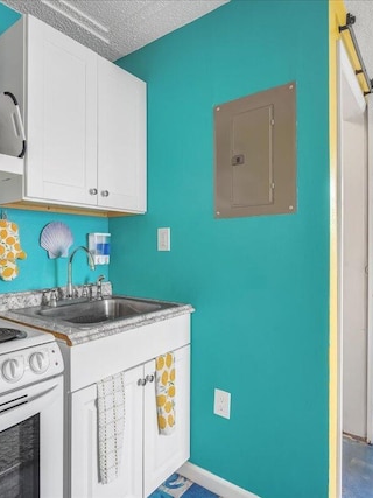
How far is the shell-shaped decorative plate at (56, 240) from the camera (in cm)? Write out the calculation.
Edges: (55, 221), (55, 259)
True size ≈ 21.9 cm
Apparent size = 259 - 221 = 38 px
Focal length ≈ 320 px
Depth = focal length * true size / apparent size = 320 * 21.9 / 38 = 184.4 cm
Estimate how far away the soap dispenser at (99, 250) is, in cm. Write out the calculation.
Edges: (99, 232), (99, 265)
True size ≈ 21.6 cm
Apparent size = 265 - 232 = 33 px
Depth = focal length * true size / apparent size = 320 * 21.6 / 33 = 209.5 cm
